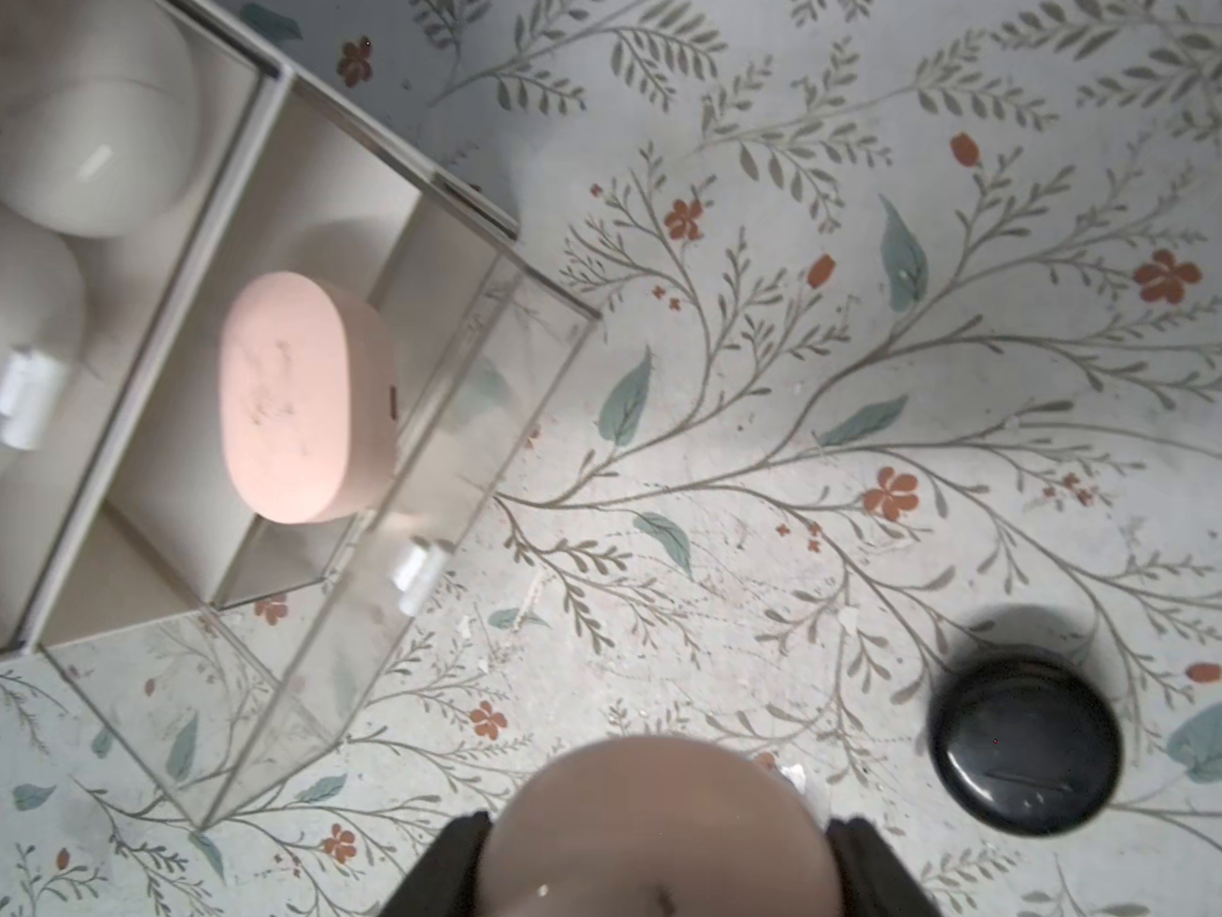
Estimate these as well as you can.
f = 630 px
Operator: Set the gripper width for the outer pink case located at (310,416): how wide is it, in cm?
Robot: Best guess: 4.3 centimeters.
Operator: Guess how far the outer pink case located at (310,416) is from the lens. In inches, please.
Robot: 6.1 inches, roughly.
